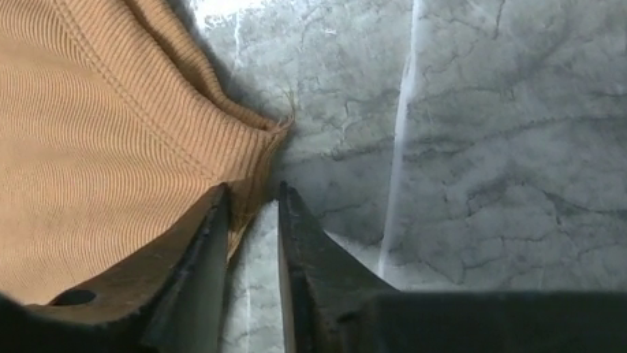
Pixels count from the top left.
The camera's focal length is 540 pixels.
My fingers vs the tan cloth seen at (x=29, y=116): how far apart, left to right? I need it in inches. Answer in a sentence.
For the fingers to line up with the tan cloth seen at (x=29, y=116), the hand should shift 3 inches left.
